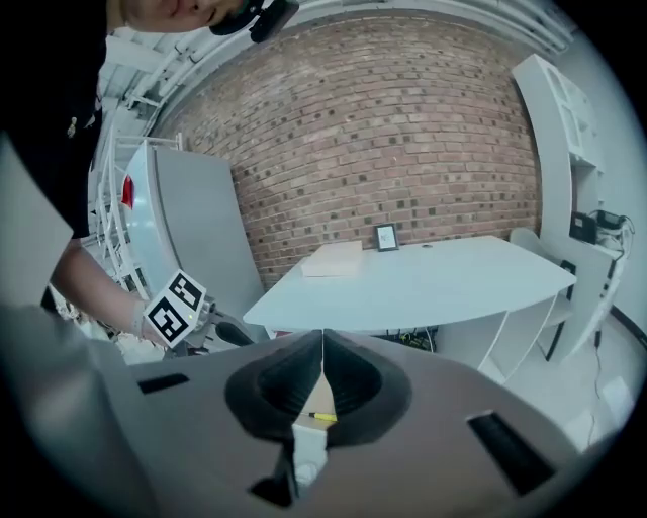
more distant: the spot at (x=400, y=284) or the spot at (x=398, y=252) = The spot at (x=398, y=252)
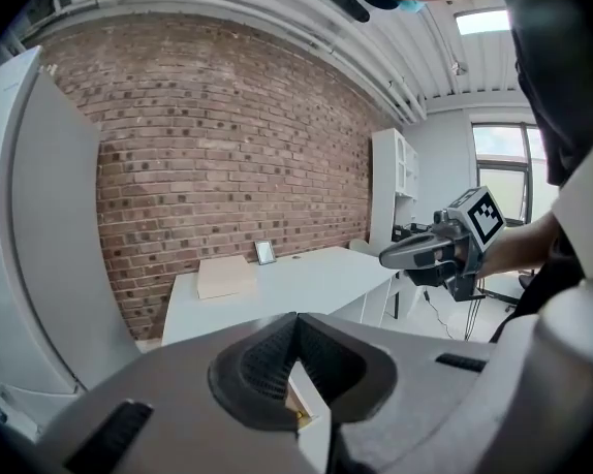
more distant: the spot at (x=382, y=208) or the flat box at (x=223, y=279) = The spot at (x=382, y=208)
